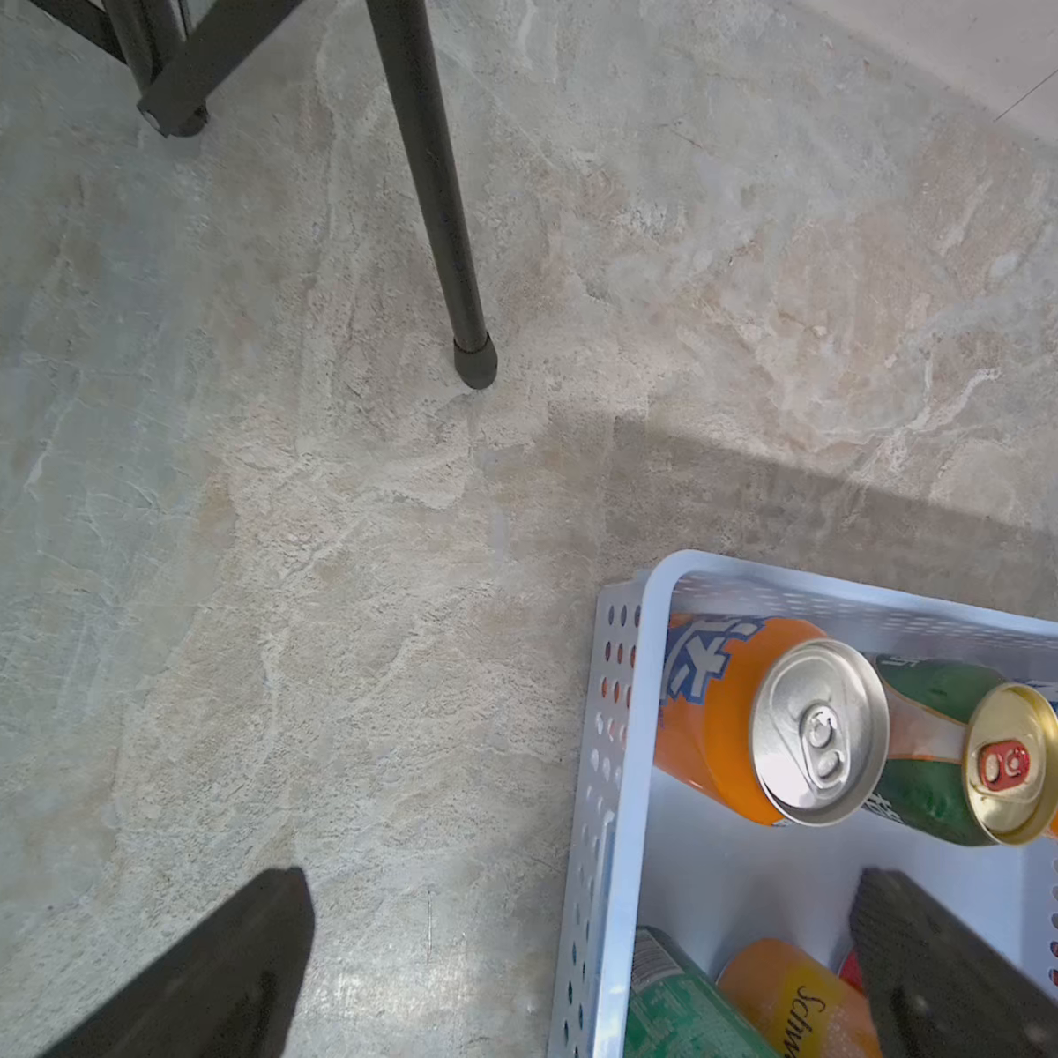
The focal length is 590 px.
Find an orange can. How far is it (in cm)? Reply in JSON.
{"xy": [776, 714], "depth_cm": 18.0}
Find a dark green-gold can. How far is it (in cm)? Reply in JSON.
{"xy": [975, 765], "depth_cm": 20.7}
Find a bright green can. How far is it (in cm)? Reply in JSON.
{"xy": [681, 1019], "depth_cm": 21.1}
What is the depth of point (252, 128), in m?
0.24
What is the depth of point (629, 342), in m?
0.29
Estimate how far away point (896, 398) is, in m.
0.35
